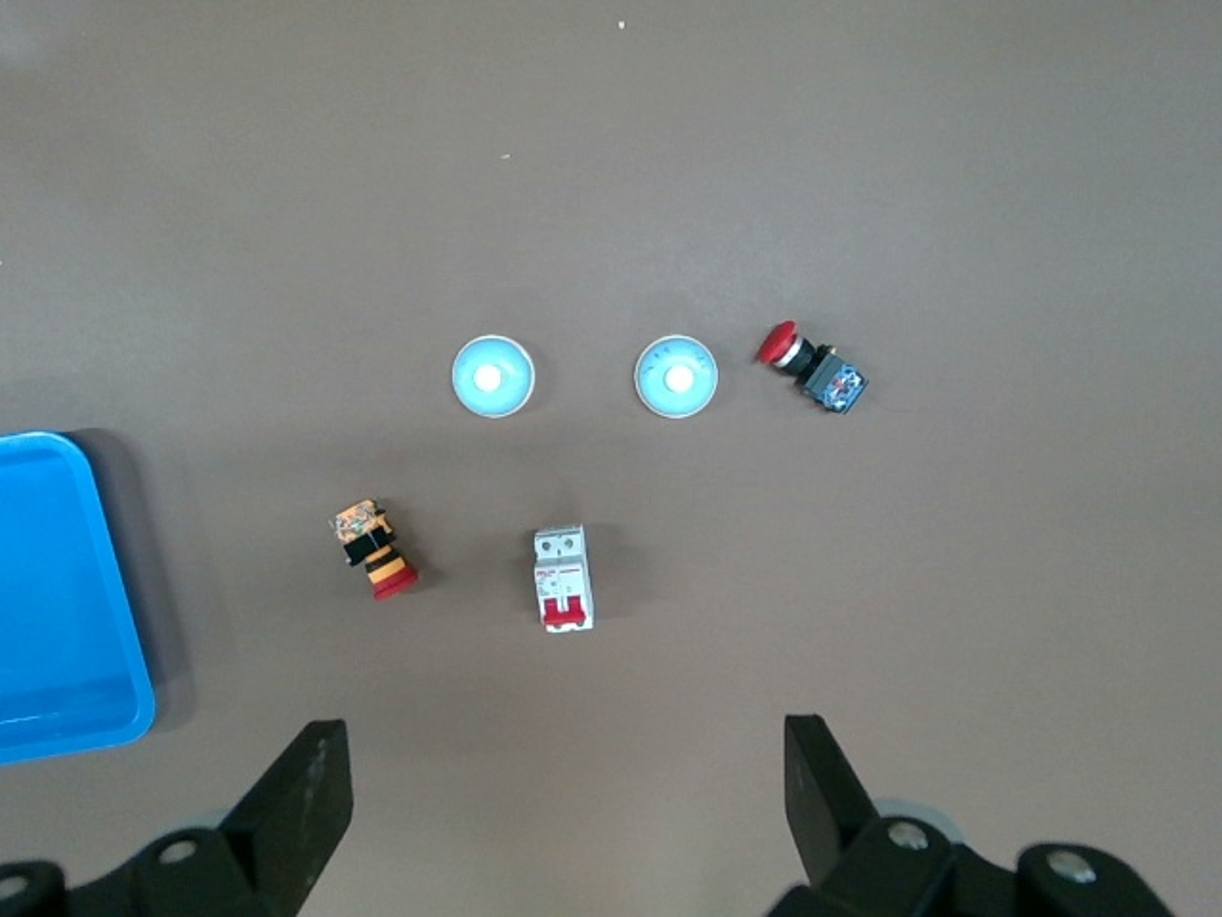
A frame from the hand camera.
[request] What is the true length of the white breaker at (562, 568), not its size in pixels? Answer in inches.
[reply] 3.1 inches.
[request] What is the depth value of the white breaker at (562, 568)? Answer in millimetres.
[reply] 546 millimetres.
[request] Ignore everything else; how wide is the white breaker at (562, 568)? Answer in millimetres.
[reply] 39 millimetres.
